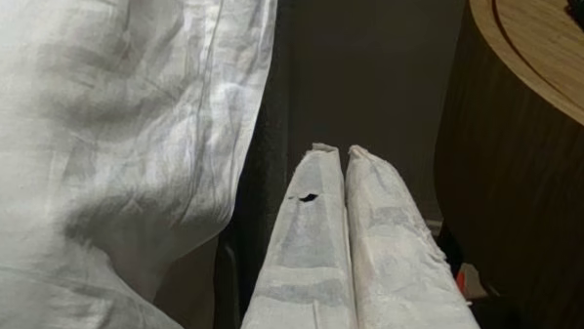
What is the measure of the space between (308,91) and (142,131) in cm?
55.0

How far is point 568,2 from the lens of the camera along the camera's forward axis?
43.0cm

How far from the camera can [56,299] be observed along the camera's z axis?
24.0cm

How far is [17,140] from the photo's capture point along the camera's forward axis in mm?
246

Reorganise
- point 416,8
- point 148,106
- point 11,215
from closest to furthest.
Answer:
point 11,215 → point 148,106 → point 416,8

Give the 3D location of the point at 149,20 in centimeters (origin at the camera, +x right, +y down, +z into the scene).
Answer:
(-7.5, -7.6, 34.1)

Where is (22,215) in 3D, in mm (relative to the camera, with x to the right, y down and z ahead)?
(-101, 19, 237)

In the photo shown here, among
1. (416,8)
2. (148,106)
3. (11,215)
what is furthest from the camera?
(416,8)

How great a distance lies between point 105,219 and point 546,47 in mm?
284

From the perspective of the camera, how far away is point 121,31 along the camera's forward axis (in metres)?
0.31

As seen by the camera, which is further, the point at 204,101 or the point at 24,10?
the point at 204,101

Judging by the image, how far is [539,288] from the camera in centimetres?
40.0

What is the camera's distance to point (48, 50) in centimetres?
26.9

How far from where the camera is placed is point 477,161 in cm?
42.5

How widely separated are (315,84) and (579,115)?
1.711 ft

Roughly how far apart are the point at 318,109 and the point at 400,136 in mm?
122

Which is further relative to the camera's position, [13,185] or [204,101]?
[204,101]

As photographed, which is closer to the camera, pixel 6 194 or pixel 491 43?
pixel 6 194

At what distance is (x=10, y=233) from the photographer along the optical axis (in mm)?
235

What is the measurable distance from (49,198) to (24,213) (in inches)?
0.42

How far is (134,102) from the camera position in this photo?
312 mm

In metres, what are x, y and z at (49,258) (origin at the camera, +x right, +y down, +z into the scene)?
(-0.092, 0.036, 0.238)
